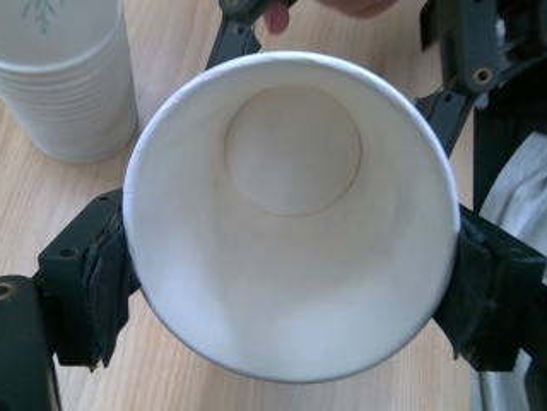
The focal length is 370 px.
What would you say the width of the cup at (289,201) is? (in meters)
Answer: 0.072 m
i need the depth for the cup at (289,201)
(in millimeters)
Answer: 144 mm
